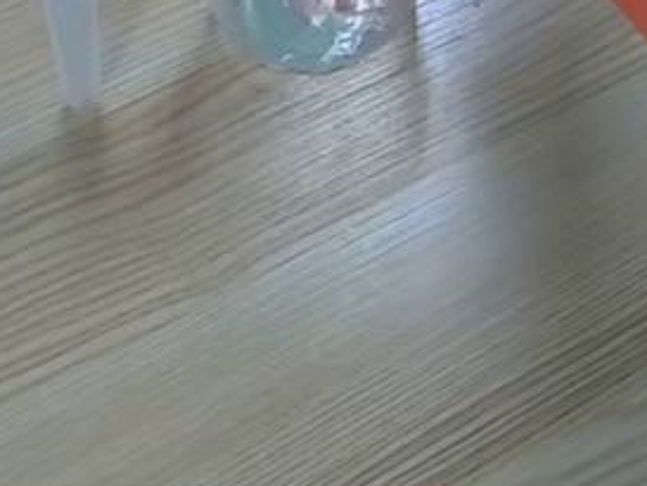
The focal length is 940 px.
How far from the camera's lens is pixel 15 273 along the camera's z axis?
302mm

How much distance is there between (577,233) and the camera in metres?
0.301

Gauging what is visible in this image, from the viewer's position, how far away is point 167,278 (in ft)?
0.984

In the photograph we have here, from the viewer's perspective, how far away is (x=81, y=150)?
318 mm

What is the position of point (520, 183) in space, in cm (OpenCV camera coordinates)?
(6.4, -2.0, 30.8)

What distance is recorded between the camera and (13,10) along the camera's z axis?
34.2 centimetres

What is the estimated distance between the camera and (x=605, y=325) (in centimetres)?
29.0

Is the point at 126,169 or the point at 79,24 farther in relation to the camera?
the point at 126,169

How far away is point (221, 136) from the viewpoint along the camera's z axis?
0.318 metres

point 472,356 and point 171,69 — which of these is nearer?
point 472,356

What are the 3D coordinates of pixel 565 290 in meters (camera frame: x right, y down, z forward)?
(0.074, 0.014, 0.294)

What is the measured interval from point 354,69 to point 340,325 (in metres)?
0.093

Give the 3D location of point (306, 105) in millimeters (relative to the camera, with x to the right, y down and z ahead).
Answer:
(-6, -48, 321)

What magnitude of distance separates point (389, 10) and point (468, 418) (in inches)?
5.23

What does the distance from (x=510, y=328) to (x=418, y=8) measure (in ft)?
0.398

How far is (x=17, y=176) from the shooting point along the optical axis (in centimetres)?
31.5

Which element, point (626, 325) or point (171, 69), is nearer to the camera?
point (626, 325)

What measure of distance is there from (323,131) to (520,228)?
7.2 cm

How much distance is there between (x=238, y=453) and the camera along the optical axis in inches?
11.03

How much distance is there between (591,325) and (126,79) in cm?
17.7

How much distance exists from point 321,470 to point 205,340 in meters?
0.053
